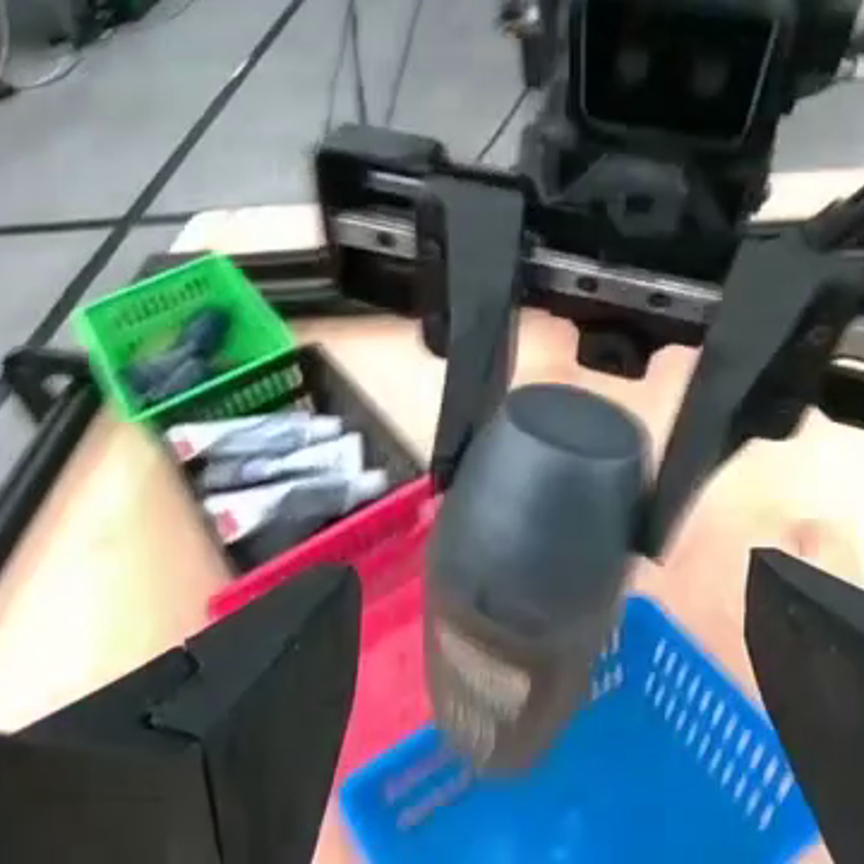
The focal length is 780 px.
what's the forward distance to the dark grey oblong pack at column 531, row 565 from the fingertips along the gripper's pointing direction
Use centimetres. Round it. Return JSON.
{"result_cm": 3}
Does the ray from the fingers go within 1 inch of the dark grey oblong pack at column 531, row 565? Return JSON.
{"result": true}
